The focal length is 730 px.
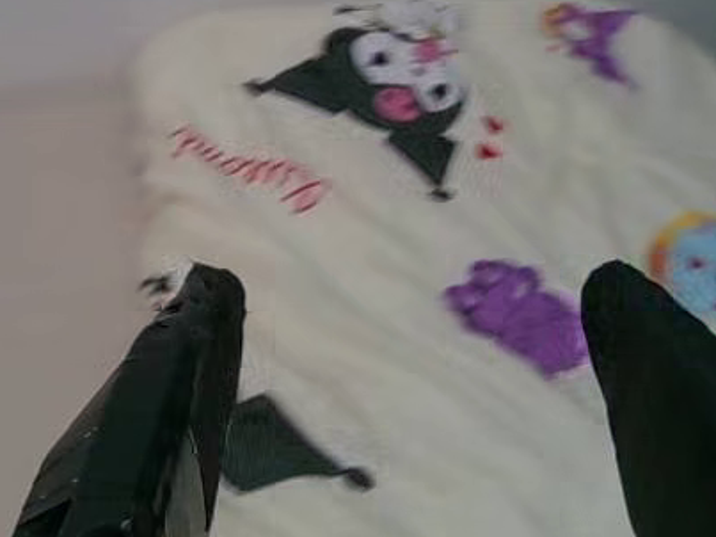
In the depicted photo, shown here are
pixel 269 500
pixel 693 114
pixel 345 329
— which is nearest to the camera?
pixel 269 500

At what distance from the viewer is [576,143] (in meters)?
0.707

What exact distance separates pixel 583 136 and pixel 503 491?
40.8cm

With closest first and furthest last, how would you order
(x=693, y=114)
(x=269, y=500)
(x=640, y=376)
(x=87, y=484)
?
(x=87, y=484)
(x=640, y=376)
(x=269, y=500)
(x=693, y=114)

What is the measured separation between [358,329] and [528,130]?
1.036 feet

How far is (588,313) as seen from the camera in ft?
0.357

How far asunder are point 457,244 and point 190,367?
51.8 cm

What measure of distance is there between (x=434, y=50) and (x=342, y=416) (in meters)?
0.435

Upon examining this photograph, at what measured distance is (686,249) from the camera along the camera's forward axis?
601 mm

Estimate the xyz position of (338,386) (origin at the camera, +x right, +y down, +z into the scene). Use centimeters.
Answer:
(-1.3, 7.6, 47.6)

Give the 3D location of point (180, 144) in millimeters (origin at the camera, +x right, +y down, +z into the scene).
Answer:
(-155, -108, 624)

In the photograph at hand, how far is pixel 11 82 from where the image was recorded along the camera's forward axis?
0.775 meters

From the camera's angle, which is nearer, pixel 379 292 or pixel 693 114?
pixel 379 292

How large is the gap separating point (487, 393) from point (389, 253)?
142mm

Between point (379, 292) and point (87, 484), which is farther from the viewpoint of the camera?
point (379, 292)

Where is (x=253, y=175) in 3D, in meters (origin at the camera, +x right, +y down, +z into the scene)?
(-0.089, -0.079, 0.610)

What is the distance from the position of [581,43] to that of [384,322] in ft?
1.481

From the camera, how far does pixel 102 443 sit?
6.9 cm

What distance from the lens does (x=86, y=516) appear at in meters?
0.063

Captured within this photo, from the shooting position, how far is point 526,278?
0.562 m

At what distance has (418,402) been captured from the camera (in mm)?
472

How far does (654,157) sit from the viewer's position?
27.38 inches

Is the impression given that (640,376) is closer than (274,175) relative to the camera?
Yes
